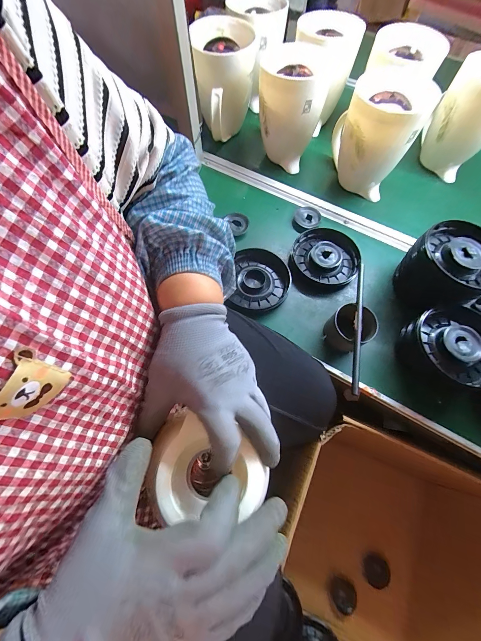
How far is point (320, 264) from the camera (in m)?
0.51
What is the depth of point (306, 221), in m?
0.56
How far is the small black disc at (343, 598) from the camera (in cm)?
63.4
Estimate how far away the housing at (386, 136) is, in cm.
53.8
